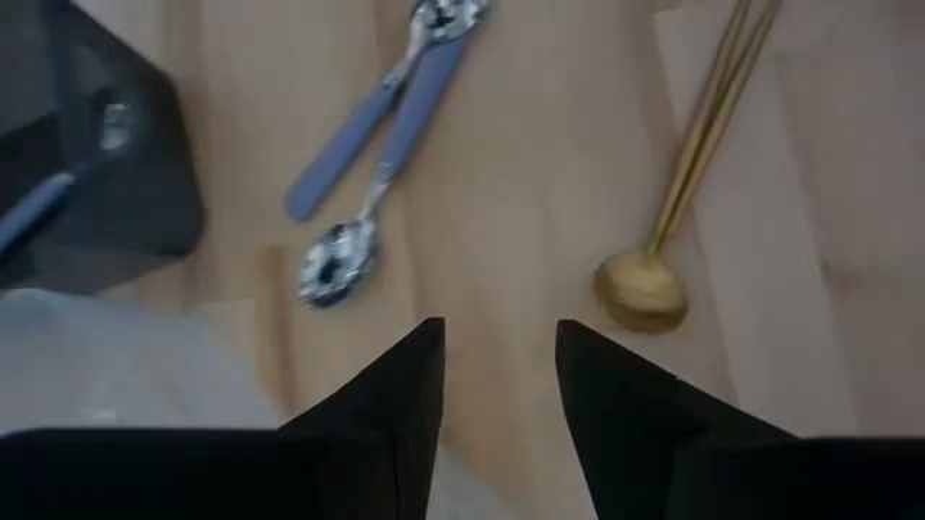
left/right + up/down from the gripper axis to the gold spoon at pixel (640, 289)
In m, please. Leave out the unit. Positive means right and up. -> +0.064, -0.022
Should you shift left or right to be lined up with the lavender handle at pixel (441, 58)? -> left
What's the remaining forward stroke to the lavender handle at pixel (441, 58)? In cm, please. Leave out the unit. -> 17.1
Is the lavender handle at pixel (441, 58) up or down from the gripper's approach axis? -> up
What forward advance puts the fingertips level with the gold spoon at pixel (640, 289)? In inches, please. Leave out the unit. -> 3.4
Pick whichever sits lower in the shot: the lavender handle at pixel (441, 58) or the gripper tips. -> the gripper tips
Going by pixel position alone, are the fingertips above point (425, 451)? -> yes
